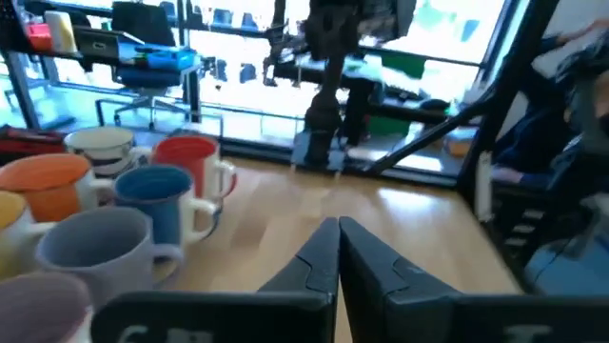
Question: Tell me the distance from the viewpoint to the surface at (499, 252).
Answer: 0.57 meters

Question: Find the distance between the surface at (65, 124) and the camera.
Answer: 2.70 meters

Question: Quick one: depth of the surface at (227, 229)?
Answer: 0.52 meters

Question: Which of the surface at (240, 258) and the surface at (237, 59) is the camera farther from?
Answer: the surface at (237, 59)

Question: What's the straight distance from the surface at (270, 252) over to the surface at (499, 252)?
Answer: 0.42 meters

